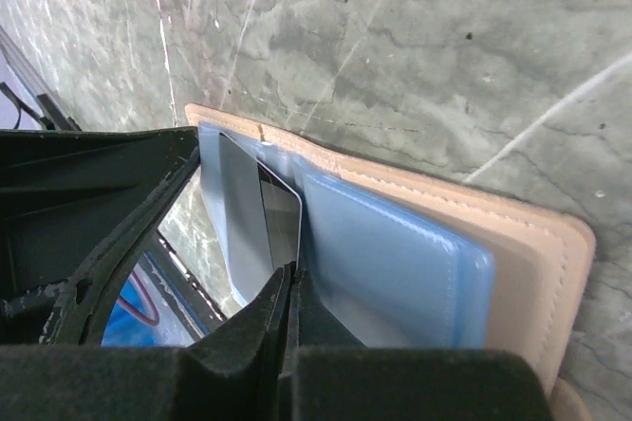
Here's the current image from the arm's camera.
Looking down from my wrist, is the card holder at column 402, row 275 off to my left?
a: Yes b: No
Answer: b: No
